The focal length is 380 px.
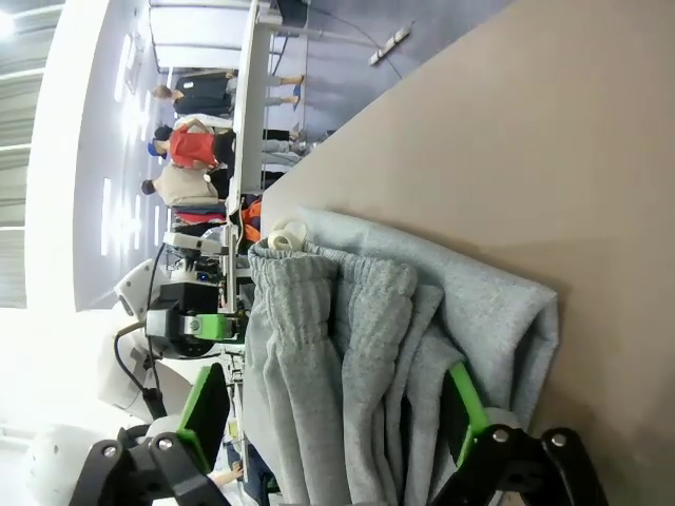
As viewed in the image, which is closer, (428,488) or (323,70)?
(428,488)

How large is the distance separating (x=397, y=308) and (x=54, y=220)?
4.462m

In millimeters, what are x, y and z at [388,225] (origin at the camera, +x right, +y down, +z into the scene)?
(29, -24, 220)

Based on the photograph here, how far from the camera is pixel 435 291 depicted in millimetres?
139

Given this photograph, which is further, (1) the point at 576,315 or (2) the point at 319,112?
(2) the point at 319,112

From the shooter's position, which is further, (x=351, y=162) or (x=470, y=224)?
(x=351, y=162)

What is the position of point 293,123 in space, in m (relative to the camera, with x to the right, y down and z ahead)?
(-0.519, -1.681, 4.292)

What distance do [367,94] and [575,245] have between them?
8.154ft

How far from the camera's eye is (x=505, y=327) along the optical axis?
11.4cm

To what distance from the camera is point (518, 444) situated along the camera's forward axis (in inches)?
3.47

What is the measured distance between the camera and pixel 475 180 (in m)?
0.143

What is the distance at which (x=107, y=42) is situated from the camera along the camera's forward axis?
3.544 meters

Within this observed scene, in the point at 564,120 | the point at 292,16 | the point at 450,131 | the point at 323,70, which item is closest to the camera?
the point at 564,120

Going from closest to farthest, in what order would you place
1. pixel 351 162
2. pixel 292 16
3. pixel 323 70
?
pixel 351 162 < pixel 323 70 < pixel 292 16

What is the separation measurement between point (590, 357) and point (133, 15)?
20.971 feet

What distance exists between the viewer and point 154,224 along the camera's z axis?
637.2 centimetres

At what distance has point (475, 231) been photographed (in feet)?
0.476

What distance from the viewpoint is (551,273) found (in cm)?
10.8

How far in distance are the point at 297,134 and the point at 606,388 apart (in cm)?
424.3

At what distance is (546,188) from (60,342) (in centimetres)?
471.2

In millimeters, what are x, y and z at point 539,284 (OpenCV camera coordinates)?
(66, 6, 114)

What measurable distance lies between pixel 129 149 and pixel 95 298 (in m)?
2.507

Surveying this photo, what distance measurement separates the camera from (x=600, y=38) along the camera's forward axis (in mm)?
77
